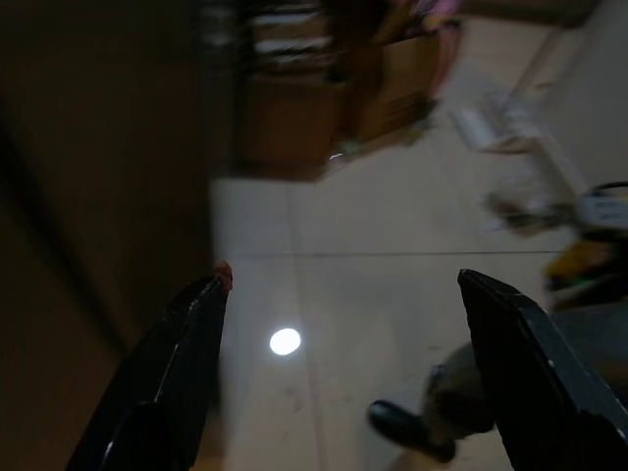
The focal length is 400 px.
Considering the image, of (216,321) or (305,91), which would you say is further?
(305,91)

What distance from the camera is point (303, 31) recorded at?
93.3 cm

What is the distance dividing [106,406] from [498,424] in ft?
0.257

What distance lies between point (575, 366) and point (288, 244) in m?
0.935

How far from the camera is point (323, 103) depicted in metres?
0.979

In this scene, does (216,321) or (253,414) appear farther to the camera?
(253,414)

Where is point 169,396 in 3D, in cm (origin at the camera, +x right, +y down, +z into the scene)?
(-2.6, 2.9, 7.0)

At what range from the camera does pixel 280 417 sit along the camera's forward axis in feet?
2.600

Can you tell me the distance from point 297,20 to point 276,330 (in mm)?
721

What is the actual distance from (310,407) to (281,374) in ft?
0.292

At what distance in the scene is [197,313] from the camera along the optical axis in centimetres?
8.6

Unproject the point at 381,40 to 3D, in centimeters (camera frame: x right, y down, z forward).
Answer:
(15.8, -48.6, 101.2)

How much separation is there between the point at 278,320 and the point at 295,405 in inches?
7.12

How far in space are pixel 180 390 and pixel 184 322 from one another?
0.013 meters

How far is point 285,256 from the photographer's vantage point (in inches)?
38.49

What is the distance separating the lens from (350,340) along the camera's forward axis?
884mm

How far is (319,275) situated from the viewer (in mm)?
963

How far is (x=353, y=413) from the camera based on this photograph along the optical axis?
31.92 inches

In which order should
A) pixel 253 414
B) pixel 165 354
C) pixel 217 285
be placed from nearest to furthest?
pixel 165 354 → pixel 217 285 → pixel 253 414

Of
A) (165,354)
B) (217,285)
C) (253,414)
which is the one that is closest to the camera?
(165,354)

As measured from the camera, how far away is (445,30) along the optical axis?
1.123 m

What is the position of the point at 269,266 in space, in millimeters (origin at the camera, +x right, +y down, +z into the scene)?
(-117, 80, 955)

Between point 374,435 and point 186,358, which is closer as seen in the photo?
point 186,358
